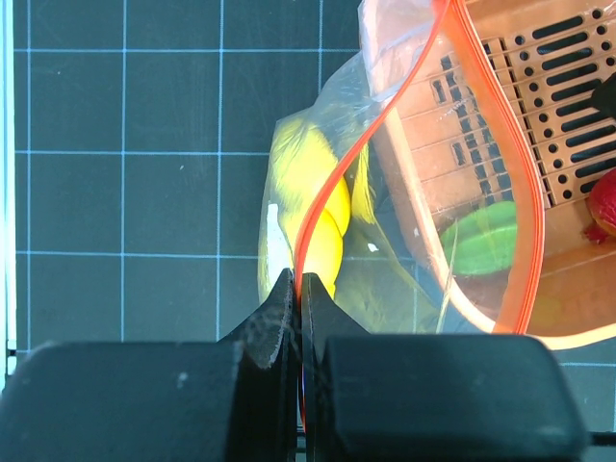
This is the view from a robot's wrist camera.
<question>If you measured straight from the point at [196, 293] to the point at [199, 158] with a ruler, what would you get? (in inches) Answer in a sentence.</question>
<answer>From the point at [196, 293] to the point at [199, 158] it is 5.6 inches.</answer>
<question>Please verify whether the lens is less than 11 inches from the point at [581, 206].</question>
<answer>no</answer>
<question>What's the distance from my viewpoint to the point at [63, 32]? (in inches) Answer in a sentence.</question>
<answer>The z-distance from the camera to the point at [63, 32] is 15.5 inches.</answer>
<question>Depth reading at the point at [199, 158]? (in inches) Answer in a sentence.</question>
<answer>The camera sees the point at [199, 158] at a depth of 15.5 inches.</answer>
